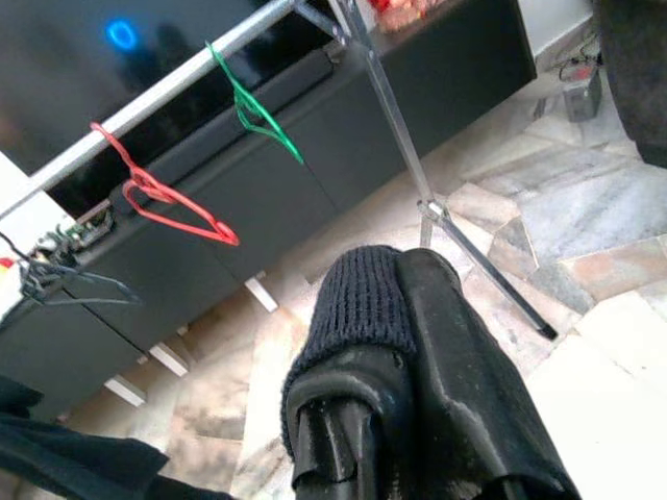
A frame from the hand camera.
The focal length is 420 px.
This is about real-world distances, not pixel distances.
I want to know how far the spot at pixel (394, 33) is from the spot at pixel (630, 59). ~0.610 meters
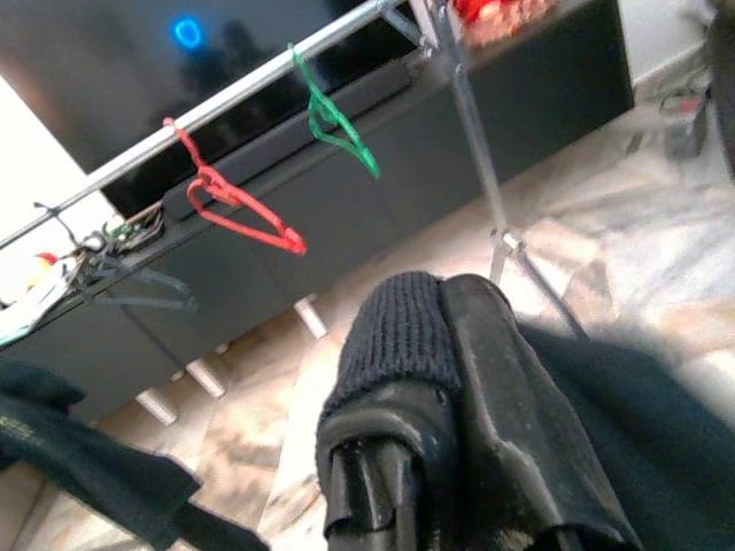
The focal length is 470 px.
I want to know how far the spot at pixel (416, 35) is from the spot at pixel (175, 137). ~0.408 meters
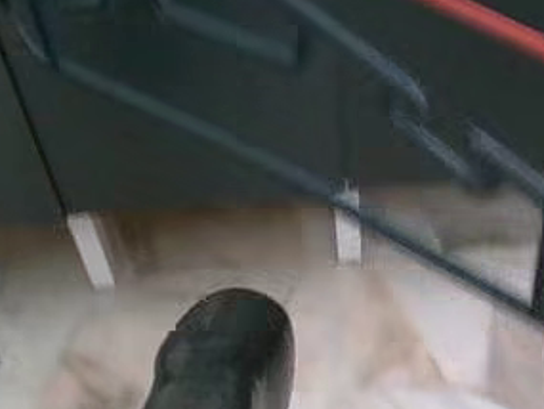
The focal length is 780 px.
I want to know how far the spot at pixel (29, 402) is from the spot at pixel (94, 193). ~0.304 meters
